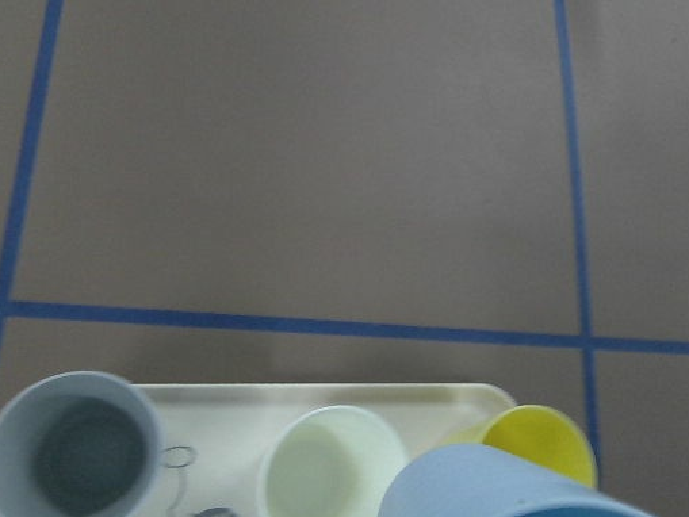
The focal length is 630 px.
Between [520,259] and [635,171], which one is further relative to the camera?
[635,171]

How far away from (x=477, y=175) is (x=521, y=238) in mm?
59

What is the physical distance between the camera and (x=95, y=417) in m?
0.361

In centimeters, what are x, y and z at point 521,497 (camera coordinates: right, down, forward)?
(5.0, 6.8, 17.6)

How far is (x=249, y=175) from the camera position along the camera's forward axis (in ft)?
1.434

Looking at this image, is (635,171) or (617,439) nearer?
(617,439)

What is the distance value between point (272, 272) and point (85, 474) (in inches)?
6.50

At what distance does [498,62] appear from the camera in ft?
1.722

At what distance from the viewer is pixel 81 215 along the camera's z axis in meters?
0.399

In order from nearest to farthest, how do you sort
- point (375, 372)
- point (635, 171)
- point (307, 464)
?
point (307, 464)
point (375, 372)
point (635, 171)

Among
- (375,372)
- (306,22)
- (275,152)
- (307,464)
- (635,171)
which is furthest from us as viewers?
(635,171)

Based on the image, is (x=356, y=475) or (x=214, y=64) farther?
(x=214, y=64)

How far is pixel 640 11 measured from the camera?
586 mm

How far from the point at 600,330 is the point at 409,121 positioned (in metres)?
0.215

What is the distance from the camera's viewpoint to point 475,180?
0.485 meters

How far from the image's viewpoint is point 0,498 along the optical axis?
10.88 inches

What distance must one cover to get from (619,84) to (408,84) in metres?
0.198

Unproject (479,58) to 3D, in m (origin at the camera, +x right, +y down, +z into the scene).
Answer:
(0.110, -0.162, 0.520)

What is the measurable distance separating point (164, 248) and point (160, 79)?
0.123m

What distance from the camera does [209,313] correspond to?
1.317 ft

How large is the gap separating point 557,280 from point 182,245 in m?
0.276

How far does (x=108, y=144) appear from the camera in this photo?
0.417 meters

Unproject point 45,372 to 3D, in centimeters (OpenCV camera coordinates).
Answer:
(-17.6, 6.7, 36.6)
